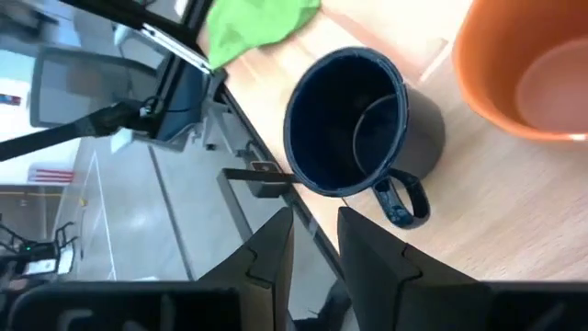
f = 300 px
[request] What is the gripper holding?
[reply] Nothing
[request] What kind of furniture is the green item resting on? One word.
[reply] Table
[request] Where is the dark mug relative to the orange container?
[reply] The dark mug is next to the orange container, on its left.
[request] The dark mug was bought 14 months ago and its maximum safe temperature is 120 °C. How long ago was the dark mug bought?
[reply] 14 months ago
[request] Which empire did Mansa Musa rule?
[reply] Mansa Musa ruled the Mali Empire.
[request] Is the camera closer to the surface at (367, 249) than to the black mug at (357, 124)?
[reply] Yes
